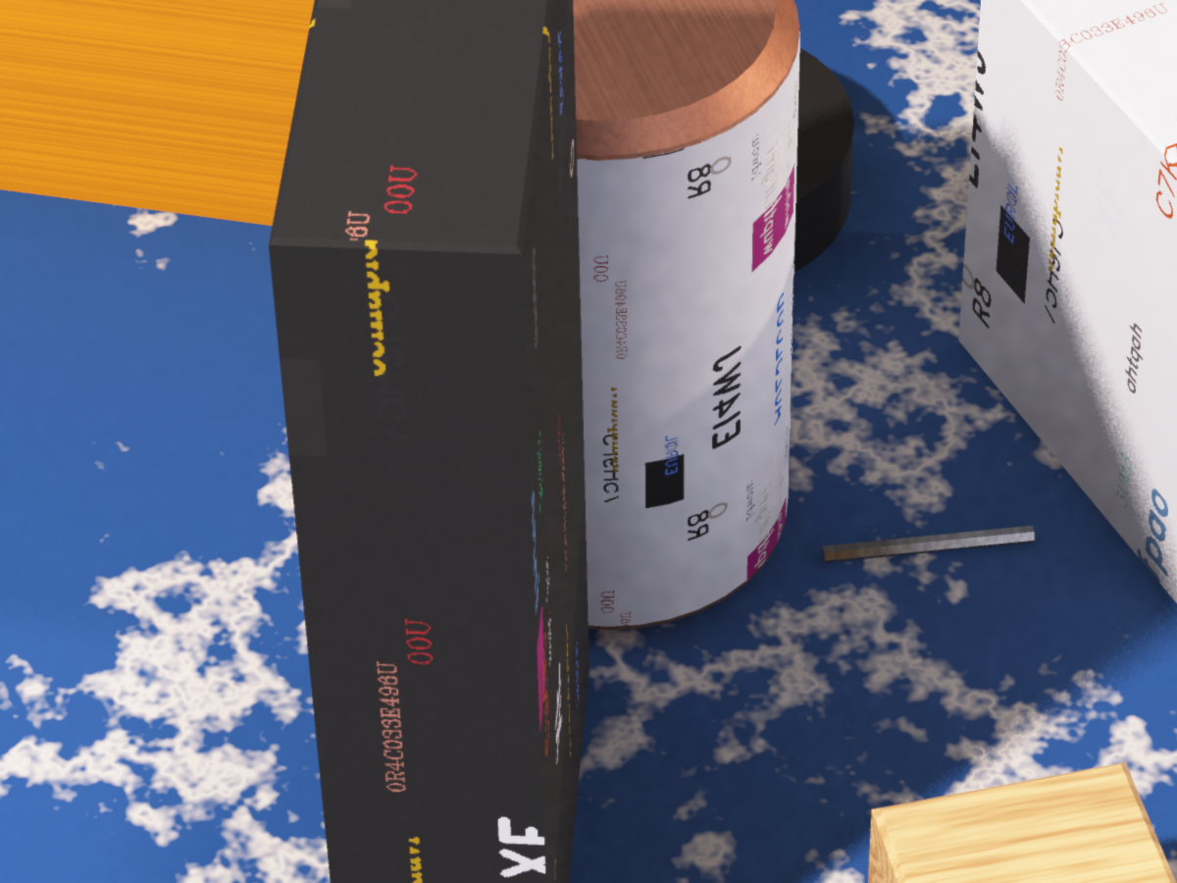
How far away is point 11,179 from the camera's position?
83.5 cm

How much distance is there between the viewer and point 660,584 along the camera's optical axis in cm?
73.7

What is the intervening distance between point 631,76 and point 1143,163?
9.5 centimetres

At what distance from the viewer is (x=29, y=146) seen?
2.715 ft

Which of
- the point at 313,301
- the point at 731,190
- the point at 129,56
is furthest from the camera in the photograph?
the point at 129,56

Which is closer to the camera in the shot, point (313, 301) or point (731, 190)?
point (313, 301)

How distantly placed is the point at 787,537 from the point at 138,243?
0.502 ft

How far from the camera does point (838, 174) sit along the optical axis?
31.94 inches

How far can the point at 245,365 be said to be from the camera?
0.80 meters

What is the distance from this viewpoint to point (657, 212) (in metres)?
0.67

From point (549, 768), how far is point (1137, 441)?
5.99 inches

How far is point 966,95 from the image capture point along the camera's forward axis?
2.802ft

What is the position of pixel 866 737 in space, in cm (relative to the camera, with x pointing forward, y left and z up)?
(73.0, -5.0, -5.3)

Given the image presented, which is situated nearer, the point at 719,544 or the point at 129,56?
the point at 719,544

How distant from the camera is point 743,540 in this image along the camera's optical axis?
742mm

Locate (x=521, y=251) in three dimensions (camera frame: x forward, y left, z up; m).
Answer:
(0.552, 0.009, 0.026)

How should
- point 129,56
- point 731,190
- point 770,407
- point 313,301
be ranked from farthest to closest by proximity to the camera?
point 129,56 → point 770,407 → point 731,190 → point 313,301

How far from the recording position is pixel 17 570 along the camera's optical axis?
76.2cm

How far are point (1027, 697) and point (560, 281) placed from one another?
0.504 feet

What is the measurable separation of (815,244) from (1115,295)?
10.0 centimetres

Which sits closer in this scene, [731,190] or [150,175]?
[731,190]

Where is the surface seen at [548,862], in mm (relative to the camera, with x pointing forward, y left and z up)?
(652, 6, -67)

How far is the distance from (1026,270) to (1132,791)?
132 millimetres
